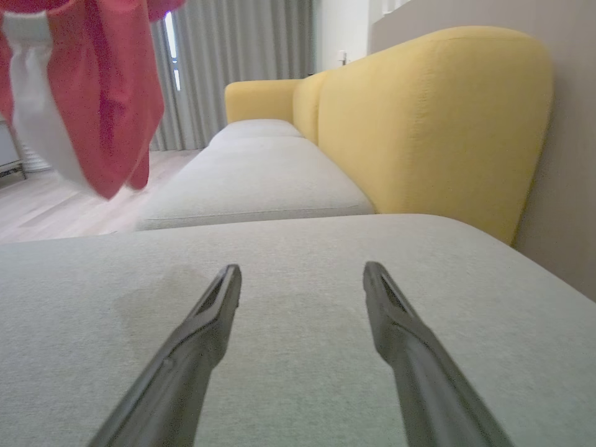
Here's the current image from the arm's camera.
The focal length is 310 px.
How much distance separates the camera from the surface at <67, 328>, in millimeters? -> ~261 millimeters
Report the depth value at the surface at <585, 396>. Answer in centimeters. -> ~19.7 centimeters
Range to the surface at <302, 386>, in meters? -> ~0.212 meters
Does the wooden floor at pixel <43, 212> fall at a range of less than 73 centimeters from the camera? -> no
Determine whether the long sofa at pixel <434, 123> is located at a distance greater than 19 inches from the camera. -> yes
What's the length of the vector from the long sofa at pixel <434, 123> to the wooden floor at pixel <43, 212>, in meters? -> ~2.089 meters
